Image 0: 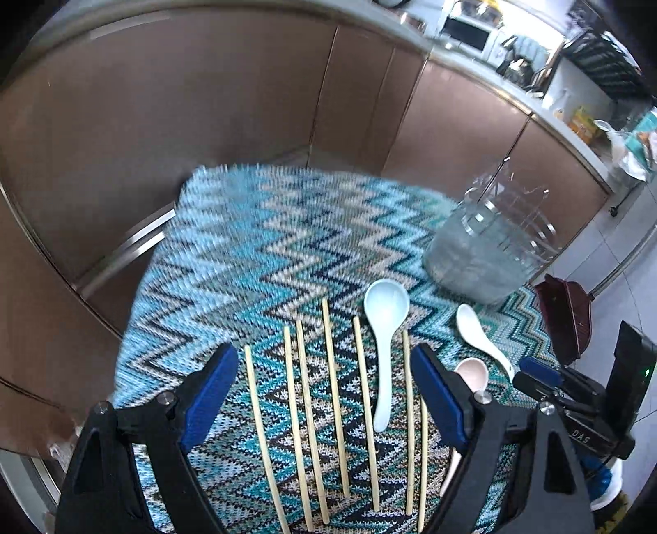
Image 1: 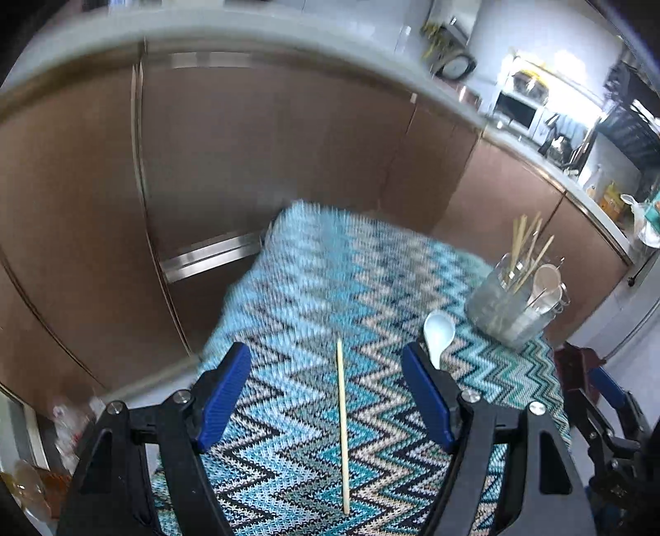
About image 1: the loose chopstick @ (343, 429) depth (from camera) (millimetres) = 213
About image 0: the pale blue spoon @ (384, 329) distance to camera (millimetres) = 243
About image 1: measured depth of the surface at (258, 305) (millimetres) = 295
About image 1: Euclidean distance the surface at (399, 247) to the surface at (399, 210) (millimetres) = 394
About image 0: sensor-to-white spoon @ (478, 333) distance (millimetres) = 261
